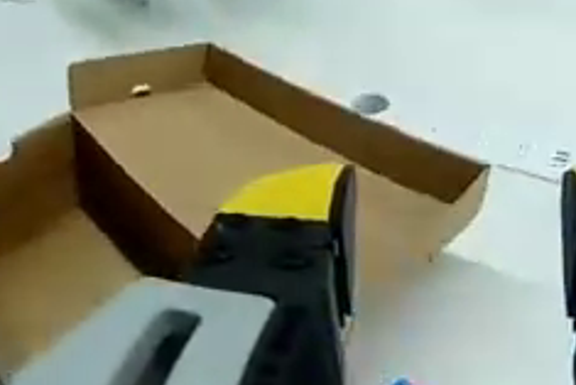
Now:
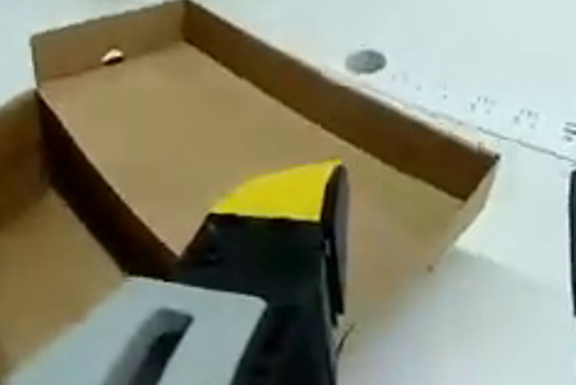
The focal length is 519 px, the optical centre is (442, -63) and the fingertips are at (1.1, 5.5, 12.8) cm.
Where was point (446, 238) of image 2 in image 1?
[445, 230]
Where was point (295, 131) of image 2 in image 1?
[308, 153]
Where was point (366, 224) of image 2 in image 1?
[373, 235]
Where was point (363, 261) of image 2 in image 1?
[369, 266]
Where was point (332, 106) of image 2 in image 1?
[339, 129]
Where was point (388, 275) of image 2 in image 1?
[394, 265]
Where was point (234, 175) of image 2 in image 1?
[243, 177]
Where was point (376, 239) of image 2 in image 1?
[382, 249]
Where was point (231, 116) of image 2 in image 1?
[251, 140]
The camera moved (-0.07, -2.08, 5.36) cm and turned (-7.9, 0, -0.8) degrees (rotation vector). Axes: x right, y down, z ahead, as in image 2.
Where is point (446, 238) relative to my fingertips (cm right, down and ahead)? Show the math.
Same point in image 1: (445, 230)
Lens distortion: noticeable, but triangulation still works here
Without the rotation = (445, 230) rotated by (7.9, 0, 0.8) degrees = (441, 142)
Shift in y = 142 - 238 = -96 px
Pixels from centre = 142 - (-63) = 205 px
Depth = (focal length * move down - pixels from centre * move ahead) / shift = (519 * (-2.08) - 205 * 5.36) / (-96) = (-1079.52 - 1098.8) / (-96) = -2178.32 / (-96) = 22.7 cm
Right of the camera: about 0.2 cm
Down from the camera: about 15.0 cm
From the fingertips = (right, down, depth) - fingertips = (0.2, 15.0, 22.7) - (1.1, 5.5, 12.8) = (-0.9, 9.5, 9.9) cm
Between the fingers? no
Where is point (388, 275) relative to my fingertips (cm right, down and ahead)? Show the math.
Same point in image 1: (394, 265)
Lens distortion: noticeable, but triangulation still works here
Without the rotation = (394, 265) rotated by (7.9, 0, 0.8) degrees = (394, 172)
Shift in y = 172 - 275 = -103 px
Pixels from centre = 172 - (-63) = 235 px
Depth = (focal length * move down - pixels from centre * move ahead) / shift = (519 * (-2.08) - 235 * 5.36) / (-103) = (-1079.52 - 1259.6) / (-103) = -2339.12 / (-103) = 22.7 cm
Right of the camera: about -2.8 cm
Down from the camera: about 17.6 cm
From the fingertips = (right, down, depth) - fingertips = (-2.8, 17.6, 22.7) - (1.1, 5.5, 12.8) = (-3.9, 12.1, 9.9) cm
Between the fingers? no
